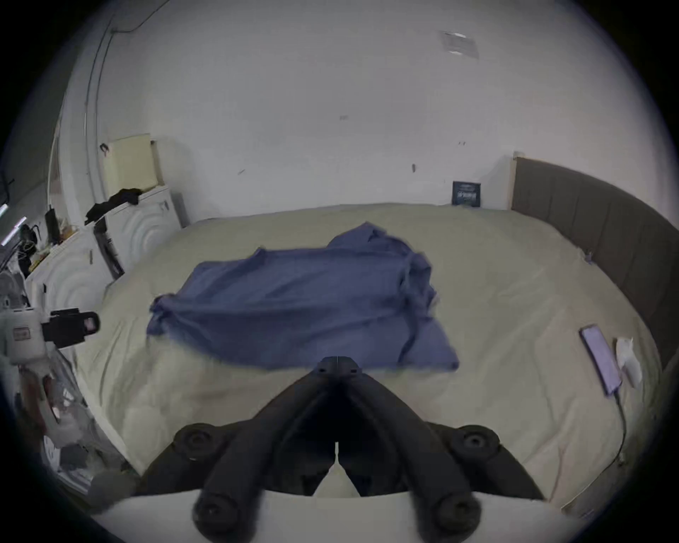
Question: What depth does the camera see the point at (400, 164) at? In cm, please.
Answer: About 89.9 cm from the camera.

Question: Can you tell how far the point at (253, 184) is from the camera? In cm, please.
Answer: It's about 105.6 cm away.

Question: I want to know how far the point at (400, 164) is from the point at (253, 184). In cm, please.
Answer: Close to 83.8 cm.

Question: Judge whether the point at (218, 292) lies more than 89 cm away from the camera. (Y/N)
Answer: N.

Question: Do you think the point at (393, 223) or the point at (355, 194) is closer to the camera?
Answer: The point at (393, 223) is closest.

